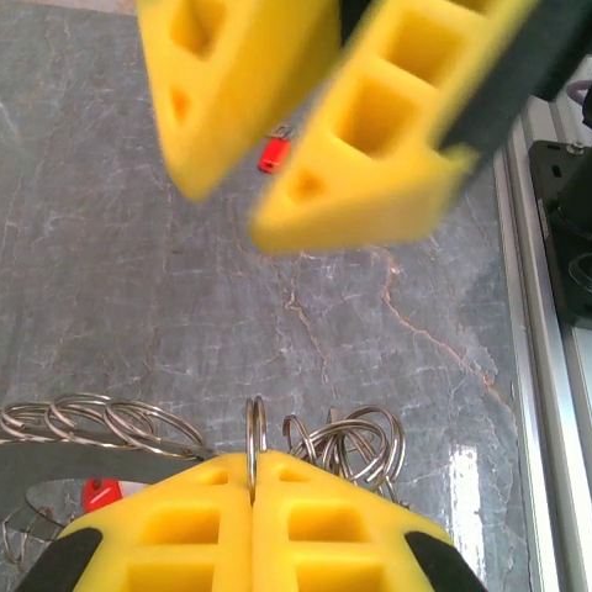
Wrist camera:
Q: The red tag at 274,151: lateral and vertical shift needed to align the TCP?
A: 18 mm right and 3 mm up.
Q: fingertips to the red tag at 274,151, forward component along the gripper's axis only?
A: 364 mm.
